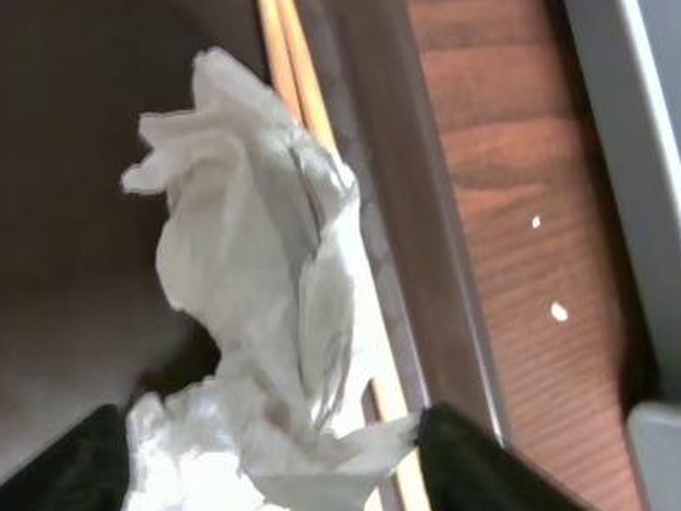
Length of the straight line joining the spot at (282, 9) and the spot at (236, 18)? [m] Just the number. 0.013
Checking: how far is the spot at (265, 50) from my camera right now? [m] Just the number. 0.148
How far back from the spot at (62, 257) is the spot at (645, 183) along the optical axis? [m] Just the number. 0.048
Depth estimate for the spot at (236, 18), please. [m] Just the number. 0.145
